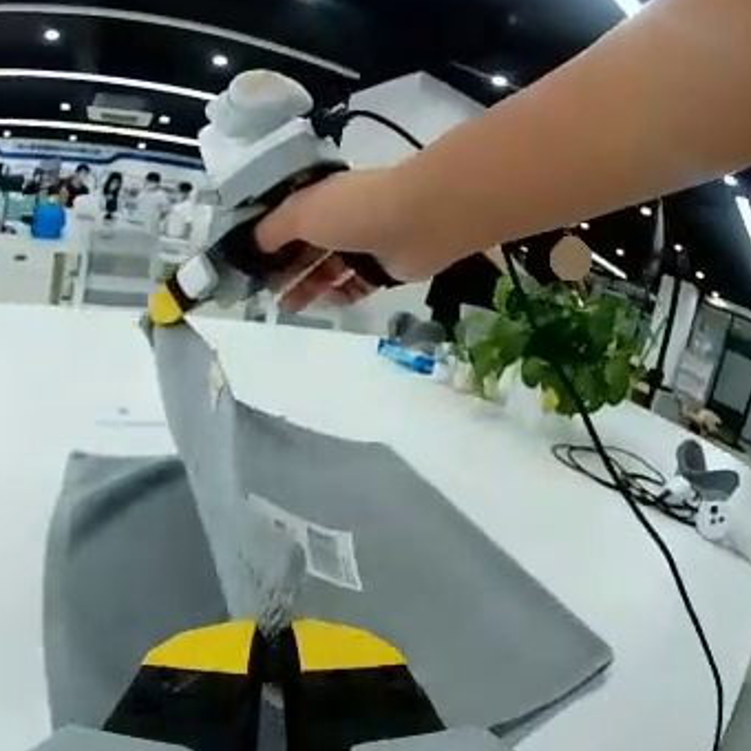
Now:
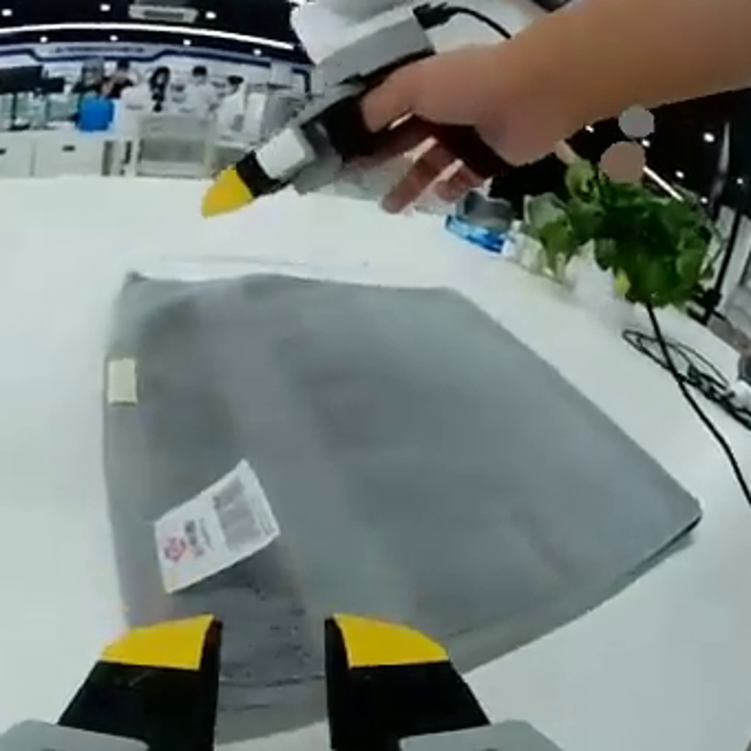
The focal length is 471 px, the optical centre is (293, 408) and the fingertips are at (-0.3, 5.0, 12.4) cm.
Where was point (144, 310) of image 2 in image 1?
[85, 494]
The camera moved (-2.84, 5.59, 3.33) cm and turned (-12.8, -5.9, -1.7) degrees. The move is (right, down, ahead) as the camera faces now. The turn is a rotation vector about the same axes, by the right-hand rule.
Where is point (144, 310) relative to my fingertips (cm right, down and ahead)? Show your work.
In image 1: (85, 494)
Lens distortion: too large to triangulate
Depth by eye ≈ 33.7 cm
Right of the camera ≈ -11.2 cm
Down from the camera ≈ -7.4 cm
Offset = (right, down, depth) − fingertips = (-11.2, -7.4, 33.7) − (-0.3, 5.0, 12.4) = (-10.9, -12.4, 21.3) cm
Is that point where the fingertips would close? no
